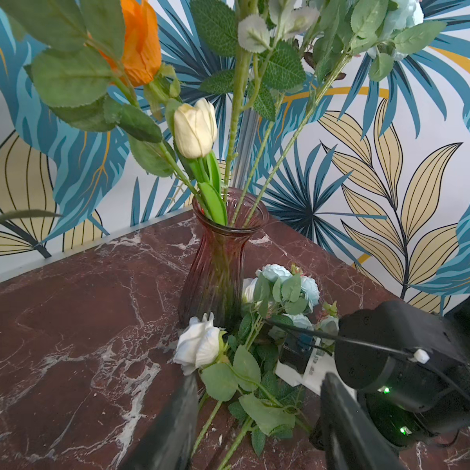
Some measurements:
Tapping the vase located at column 213, row 286 on its right side as the camera sees it: will that move the vase located at column 213, row 286 away from the long green stem located at column 333, row 74?
A: no B: yes
Answer: B
Sorting the vase located at column 213, row 286 and the long green stem located at column 333, row 74 by pixel x in ascending order, which comes first, the vase located at column 213, row 286 or the long green stem located at column 333, row 74?
A: the long green stem B: the vase
Answer: B
